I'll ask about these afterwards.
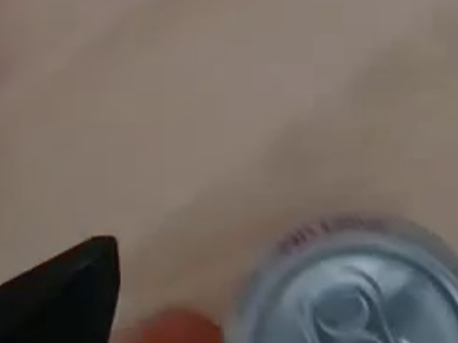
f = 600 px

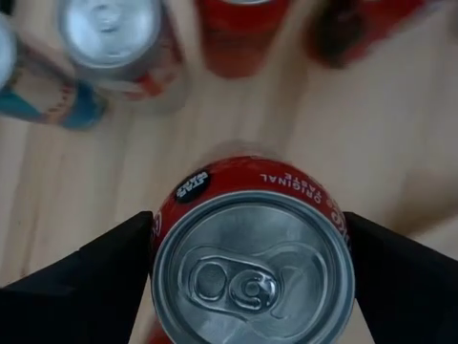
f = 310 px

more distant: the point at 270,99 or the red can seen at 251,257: The point at 270,99.
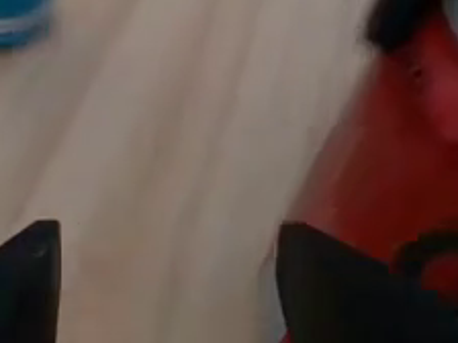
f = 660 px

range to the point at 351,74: 12.3 inches.
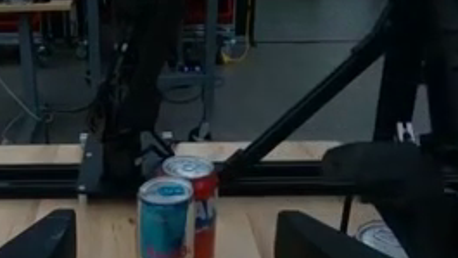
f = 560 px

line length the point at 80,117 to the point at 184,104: 23.6 inches.
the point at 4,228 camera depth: 26.7 inches.
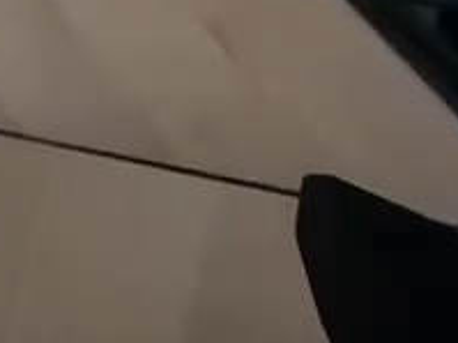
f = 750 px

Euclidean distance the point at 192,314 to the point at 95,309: 1.2 inches.
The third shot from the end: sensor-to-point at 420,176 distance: 5.4 inches.
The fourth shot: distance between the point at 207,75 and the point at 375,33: 90.5 inches.
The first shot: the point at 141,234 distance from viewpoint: 10.3 inches.
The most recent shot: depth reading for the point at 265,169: 12.3 inches.
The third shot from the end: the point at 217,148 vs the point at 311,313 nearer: The point at 311,313.
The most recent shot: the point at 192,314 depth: 9.8 inches.
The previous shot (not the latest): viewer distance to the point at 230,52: 152.0 inches.
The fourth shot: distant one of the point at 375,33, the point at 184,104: The point at 184,104.
